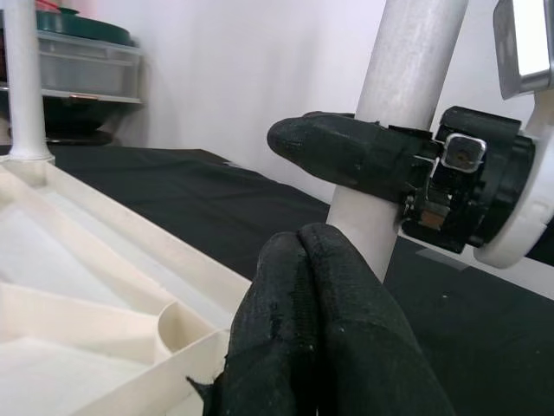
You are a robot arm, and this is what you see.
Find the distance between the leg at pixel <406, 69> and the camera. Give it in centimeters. 15.5 centimeters
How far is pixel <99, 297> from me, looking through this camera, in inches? 10.7 inches
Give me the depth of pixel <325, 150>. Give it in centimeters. 15.5 centimeters
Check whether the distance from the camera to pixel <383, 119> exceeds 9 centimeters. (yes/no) Yes
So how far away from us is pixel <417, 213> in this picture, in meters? 0.152 meters
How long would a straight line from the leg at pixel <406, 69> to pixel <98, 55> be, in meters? 1.040 meters
